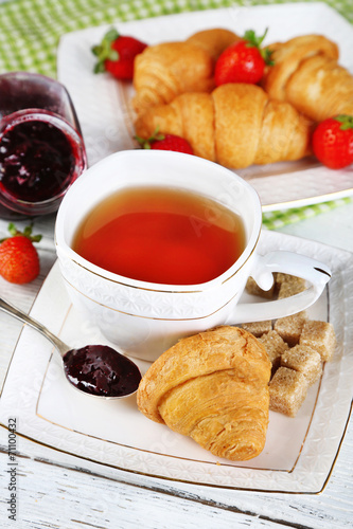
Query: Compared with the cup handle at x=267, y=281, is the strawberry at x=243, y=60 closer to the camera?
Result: no
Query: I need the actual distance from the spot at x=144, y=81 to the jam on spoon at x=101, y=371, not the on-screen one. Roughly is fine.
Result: about 22 centimeters
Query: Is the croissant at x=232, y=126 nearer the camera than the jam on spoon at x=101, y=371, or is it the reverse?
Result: the jam on spoon
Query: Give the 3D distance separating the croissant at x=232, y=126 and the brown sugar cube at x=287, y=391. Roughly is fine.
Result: about 18 centimeters
